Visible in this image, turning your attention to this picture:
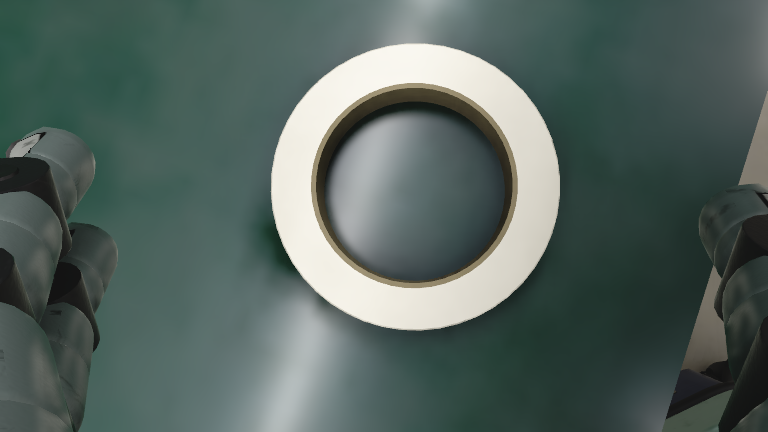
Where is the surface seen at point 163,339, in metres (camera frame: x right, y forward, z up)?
(-0.094, 0.243, -0.053)

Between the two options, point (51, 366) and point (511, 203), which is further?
point (511, 203)

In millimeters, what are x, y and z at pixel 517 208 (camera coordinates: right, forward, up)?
(51, 218, 3)

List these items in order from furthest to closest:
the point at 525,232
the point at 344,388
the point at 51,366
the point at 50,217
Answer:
the point at 344,388 > the point at 525,232 > the point at 50,217 > the point at 51,366

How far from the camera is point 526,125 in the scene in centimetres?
22.0

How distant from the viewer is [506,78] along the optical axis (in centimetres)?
22.1

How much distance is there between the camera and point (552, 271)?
0.235 meters

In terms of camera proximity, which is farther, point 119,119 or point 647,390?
point 119,119

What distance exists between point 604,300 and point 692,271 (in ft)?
0.122

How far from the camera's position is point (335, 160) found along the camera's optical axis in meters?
0.244

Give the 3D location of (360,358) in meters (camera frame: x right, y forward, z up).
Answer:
(-0.010, 0.238, -0.059)

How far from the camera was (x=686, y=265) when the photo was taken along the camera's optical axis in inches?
9.15

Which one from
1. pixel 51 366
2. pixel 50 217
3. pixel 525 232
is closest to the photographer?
pixel 51 366

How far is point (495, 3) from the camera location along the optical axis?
0.802 ft

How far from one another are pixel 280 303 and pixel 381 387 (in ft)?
0.180

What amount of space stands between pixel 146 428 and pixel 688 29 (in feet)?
0.928

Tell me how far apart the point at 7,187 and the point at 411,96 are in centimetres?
16.6

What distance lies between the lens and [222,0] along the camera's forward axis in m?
0.252

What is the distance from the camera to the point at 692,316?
0.231 meters

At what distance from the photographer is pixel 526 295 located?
0.235 m

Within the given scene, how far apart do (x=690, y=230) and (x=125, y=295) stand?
0.238 meters

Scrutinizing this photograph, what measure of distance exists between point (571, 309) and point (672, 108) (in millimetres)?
93

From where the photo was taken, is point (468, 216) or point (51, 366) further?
point (468, 216)
